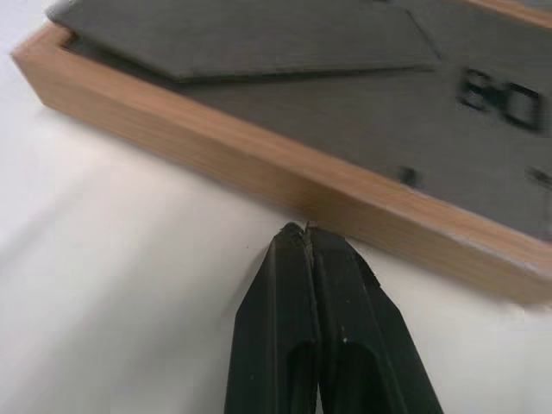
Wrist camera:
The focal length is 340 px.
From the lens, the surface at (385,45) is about 11.1 cm away.
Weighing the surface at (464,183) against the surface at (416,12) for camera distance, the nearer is the surface at (464,183).
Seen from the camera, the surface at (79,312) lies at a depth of 9.0 cm.
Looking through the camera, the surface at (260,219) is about 10.7 cm away.
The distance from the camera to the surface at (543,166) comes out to 10.0 cm.
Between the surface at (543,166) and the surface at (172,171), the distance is 11.4 cm.
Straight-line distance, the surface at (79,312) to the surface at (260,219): 5.6 cm.
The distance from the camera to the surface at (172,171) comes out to 11.1 cm.
